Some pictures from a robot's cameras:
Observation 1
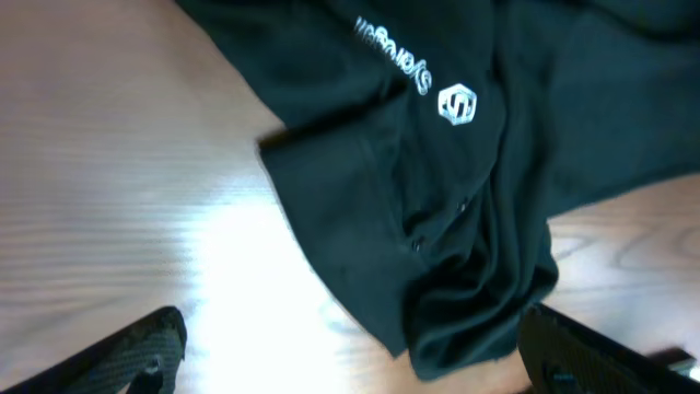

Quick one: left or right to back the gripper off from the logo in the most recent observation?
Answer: left
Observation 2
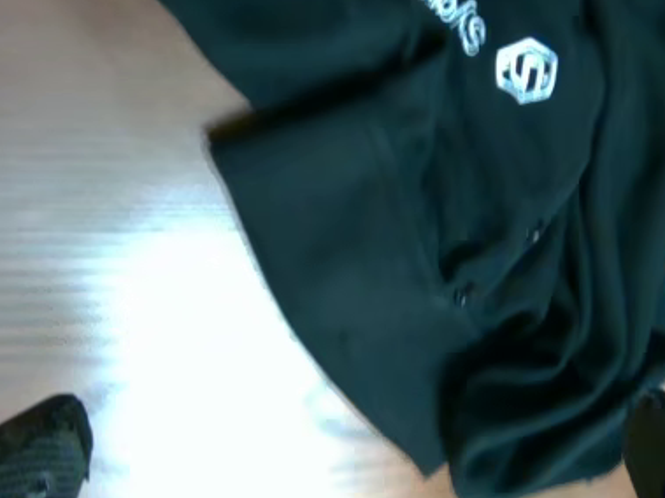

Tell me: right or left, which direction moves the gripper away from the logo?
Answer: left
